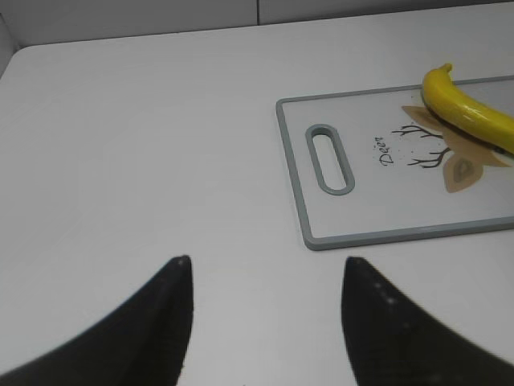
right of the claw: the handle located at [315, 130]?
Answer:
Yes.
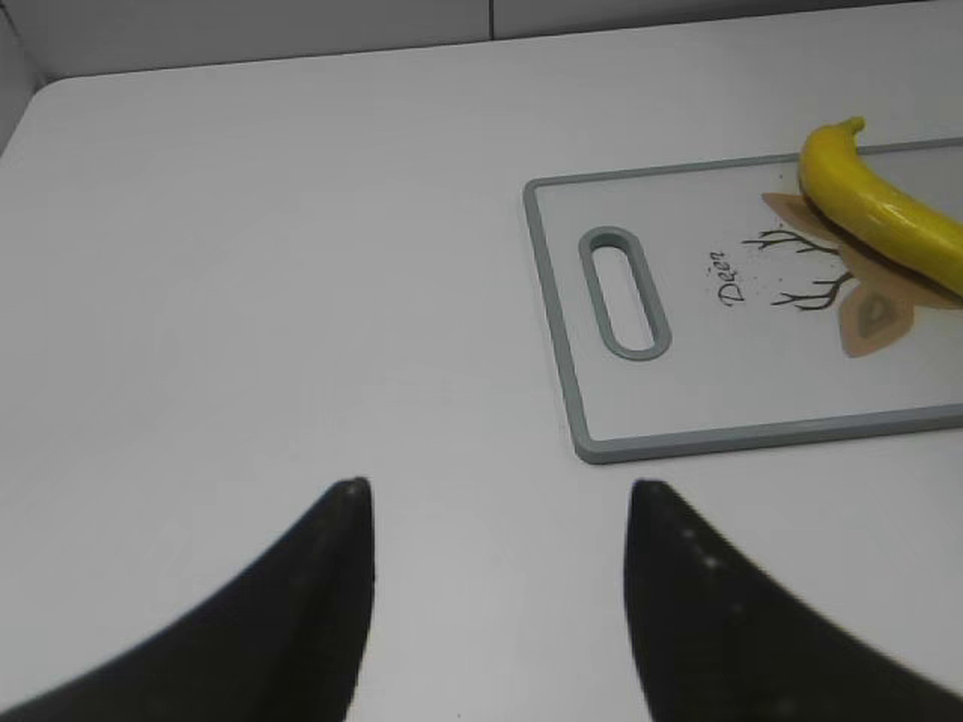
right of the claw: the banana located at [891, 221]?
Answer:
Yes.
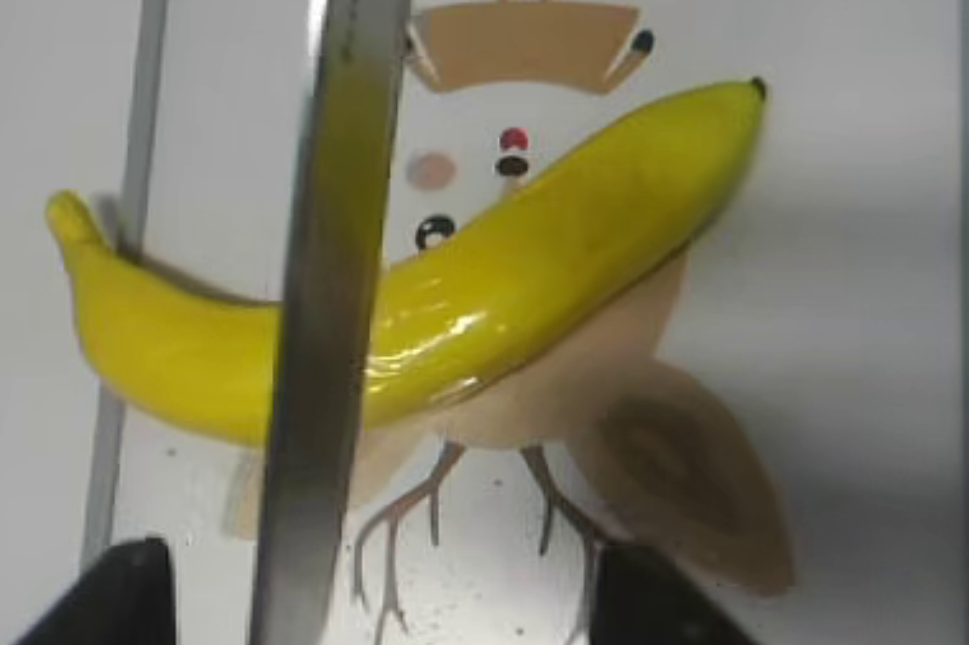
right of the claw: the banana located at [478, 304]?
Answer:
Yes.
